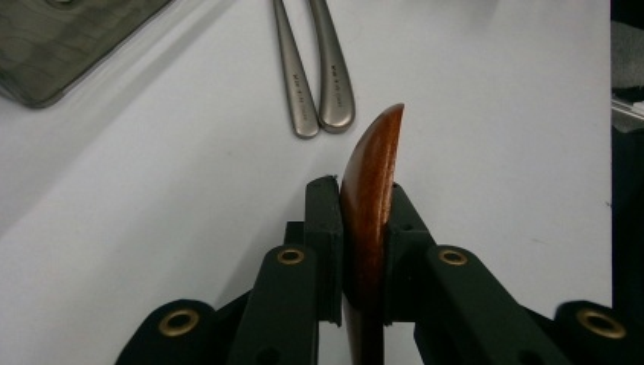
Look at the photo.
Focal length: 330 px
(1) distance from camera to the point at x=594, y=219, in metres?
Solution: 0.153 metres
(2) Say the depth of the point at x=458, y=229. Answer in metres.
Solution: 0.145 metres
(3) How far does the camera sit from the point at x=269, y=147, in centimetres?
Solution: 15.8 centimetres
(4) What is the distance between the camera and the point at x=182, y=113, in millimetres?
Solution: 163 millimetres
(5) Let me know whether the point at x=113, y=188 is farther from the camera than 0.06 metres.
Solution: yes
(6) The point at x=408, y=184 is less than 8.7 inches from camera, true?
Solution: yes
